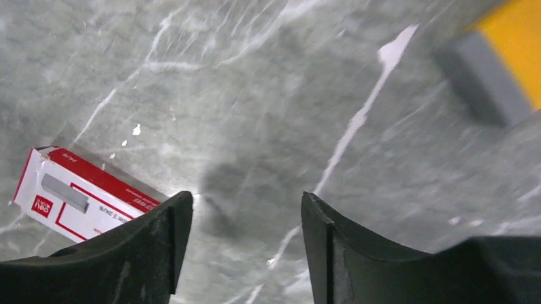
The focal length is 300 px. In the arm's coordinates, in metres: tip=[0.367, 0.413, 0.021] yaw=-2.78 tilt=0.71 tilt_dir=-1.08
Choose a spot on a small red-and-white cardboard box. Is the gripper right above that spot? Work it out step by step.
Small red-and-white cardboard box: pixel (71, 195)
Where the gripper would land: (249, 193)
Offset right in the image ≈ -0.093 m
Offset up in the image ≈ 0.001 m
Image right, in the arm's axes = (cos(yaw), sin(yaw)) = (cos(-2.78), sin(-2.78)) = (-0.935, -0.354)
Image up, in the arm's axes = (-sin(yaw), cos(yaw)) = (0.354, -0.935)
Move = offset right * image right + offset up * image up = -0.093 * (-0.935, -0.354) + 0.001 * (0.354, -0.935) = (0.087, 0.032) m
Goal = tip + move = (0.367, 0.413) + (0.087, 0.032) = (0.454, 0.445) m
Length of the move = sqrt(0.087^2 + 0.032^2) = 0.093 m
Lined up (within 0.02 m)? 0.093 >= 0.02, so no
